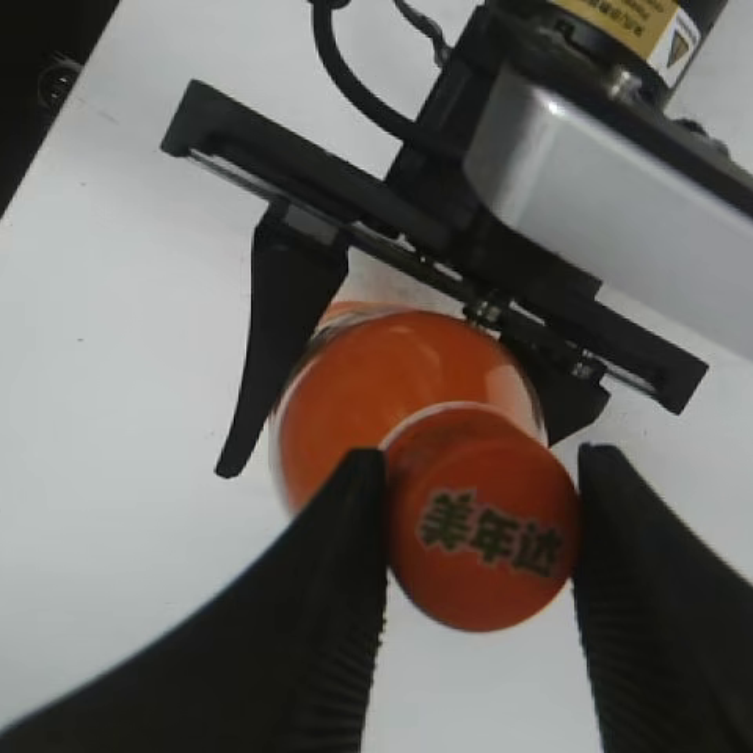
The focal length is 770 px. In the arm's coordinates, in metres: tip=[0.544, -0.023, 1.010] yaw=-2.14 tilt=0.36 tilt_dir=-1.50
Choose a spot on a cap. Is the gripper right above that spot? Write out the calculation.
Cap: at (487, 542)
Going straight down, the gripper lands at: (485, 509)
Error right in the image ≈ -0.004 m
Error up in the image ≈ 0.001 m
Image right, in the arm's axes = (cos(yaw), sin(yaw)) = (cos(-2.14), sin(-2.14)) = (-0.539, -0.842)
Image up, in the arm's axes = (-sin(yaw), cos(yaw)) = (0.842, -0.539)
Move = error right × image right + error up × image up = -0.004 × (-0.539, -0.842) + 0.001 × (0.842, -0.539) = (0.003, 0.003) m
Target = tip + move = (0.544, -0.023) + (0.003, 0.003) = (0.547, -0.020) m
Length of the move = √(0.003² + 0.003²) = 0.004 m
Lined up (within 0.02 m)? 0.004 < 0.02, so yes
